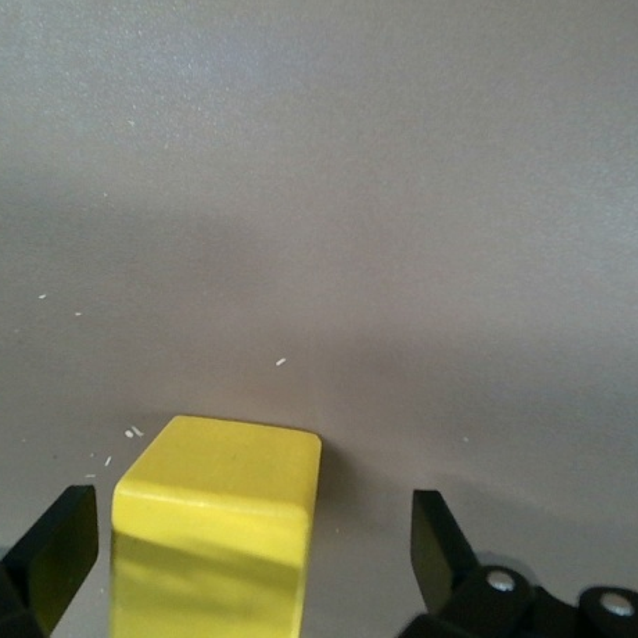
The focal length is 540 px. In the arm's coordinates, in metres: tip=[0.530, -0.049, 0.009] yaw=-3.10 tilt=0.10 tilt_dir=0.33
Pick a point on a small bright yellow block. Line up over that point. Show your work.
Small bright yellow block: at (212, 509)
Where the gripper would land: (259, 502)
Offset right in the image ≈ -0.005 m
Offset up in the image ≈ 0.017 m
Image right, in the arm's axes = (cos(yaw), sin(yaw)) = (cos(-3.10), sin(-3.10)) = (-0.999, -0.042)
Image up, in the arm's axes = (-sin(yaw), cos(yaw)) = (0.042, -0.999)
Move = offset right · image right + offset up · image up = -0.005 · (-0.999, -0.042) + 0.017 · (0.042, -0.999) = (0.006, -0.017) m
Target = tip + move = (0.530, -0.049) + (0.006, -0.017) = (0.536, -0.066) m
Distance to move = √(0.006² + (-0.017)²) = 0.018 m
Lined up already (within 0.02 m)? 0.018 < 0.02, so yes
